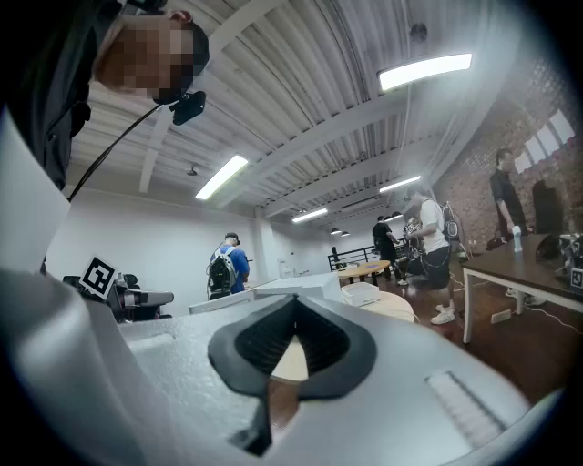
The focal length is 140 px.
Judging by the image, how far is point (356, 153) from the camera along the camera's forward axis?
2458 millimetres

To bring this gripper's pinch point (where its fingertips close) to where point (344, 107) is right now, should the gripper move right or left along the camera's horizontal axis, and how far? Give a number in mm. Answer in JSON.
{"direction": "right", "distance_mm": 668}

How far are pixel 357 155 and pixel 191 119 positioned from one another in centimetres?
290.3

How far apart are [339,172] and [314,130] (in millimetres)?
1489

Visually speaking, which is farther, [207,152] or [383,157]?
[383,157]

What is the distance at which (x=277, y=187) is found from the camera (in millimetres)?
3260

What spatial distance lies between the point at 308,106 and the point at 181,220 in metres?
3.034

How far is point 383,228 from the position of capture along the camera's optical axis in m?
2.955

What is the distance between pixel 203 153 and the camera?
1.746 meters

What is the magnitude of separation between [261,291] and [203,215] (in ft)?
9.676

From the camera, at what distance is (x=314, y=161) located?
2571 millimetres

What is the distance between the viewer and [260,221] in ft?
13.126

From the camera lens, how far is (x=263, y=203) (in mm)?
3971

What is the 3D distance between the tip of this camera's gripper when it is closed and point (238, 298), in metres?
0.645

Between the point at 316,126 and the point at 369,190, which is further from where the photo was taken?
the point at 369,190

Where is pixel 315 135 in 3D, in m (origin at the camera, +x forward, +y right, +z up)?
(1.701, 0.276, 1.330)

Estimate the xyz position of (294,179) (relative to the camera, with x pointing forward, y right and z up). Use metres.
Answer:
(3.095, -0.030, 1.165)

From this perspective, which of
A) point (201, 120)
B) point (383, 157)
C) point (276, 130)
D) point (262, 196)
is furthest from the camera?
point (262, 196)

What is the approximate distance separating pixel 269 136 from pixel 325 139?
0.822 m

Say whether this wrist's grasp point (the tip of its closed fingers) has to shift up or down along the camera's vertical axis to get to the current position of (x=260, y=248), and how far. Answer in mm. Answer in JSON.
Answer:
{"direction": "down", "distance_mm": 478}

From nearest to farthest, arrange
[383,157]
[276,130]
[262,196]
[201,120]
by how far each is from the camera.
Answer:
[201,120]
[276,130]
[383,157]
[262,196]

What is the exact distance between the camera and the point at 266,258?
378.6 centimetres

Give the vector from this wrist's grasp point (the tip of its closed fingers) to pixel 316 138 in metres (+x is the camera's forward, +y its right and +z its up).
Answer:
(1.588, 0.292, 1.315)

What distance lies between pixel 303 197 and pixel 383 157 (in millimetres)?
2104

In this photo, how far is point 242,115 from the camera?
1355 mm

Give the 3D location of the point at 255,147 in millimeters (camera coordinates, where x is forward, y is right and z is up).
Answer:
(1947, -642, 1298)

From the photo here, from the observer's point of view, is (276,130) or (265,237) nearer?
(276,130)
